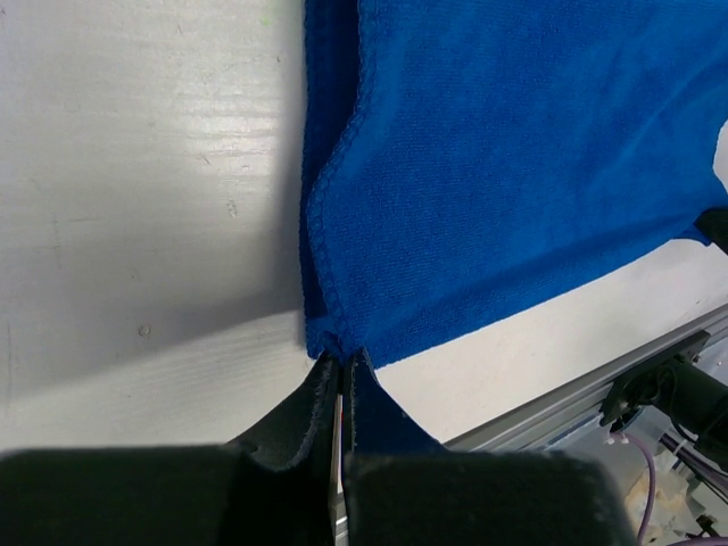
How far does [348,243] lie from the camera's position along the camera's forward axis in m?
0.157

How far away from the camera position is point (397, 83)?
5.42 inches

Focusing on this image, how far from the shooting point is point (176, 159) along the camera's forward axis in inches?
4.63

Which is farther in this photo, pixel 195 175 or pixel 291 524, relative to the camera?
pixel 195 175

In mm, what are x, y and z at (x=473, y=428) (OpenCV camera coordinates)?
(74, 110, 321)

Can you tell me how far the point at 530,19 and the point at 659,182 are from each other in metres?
0.162

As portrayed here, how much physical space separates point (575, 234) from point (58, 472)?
247mm

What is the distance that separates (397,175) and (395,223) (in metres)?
0.018

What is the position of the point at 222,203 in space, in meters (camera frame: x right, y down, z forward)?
(-0.044, -0.022, 0.131)

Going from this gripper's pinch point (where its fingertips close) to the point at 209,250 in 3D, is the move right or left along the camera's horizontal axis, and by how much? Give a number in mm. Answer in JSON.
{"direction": "left", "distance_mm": 42}

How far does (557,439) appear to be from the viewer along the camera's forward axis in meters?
0.435

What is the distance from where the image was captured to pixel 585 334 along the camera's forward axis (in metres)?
0.344

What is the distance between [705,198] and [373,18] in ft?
0.911

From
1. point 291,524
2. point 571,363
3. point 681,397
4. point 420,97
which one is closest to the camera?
point 291,524

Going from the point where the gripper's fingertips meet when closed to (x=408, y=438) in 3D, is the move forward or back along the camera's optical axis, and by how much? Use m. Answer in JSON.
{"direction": "back", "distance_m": 0.072}

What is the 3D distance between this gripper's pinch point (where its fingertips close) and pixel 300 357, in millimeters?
41

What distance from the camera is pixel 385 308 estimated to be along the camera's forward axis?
0.178 m

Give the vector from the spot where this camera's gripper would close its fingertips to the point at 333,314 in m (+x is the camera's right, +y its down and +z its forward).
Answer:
(-0.005, -0.011, 0.012)

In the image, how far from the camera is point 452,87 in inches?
5.91

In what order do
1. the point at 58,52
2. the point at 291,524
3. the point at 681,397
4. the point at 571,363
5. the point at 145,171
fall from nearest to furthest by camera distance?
the point at 291,524, the point at 58,52, the point at 145,171, the point at 571,363, the point at 681,397

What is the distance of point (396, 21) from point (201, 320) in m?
0.111

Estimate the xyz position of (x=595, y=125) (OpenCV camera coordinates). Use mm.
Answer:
(105, -70, 205)

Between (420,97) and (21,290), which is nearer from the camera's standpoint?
(21,290)

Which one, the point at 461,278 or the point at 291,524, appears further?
the point at 461,278

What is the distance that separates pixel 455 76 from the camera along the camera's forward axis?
5.86 inches

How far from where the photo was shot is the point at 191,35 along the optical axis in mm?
105

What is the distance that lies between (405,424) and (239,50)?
0.099 metres
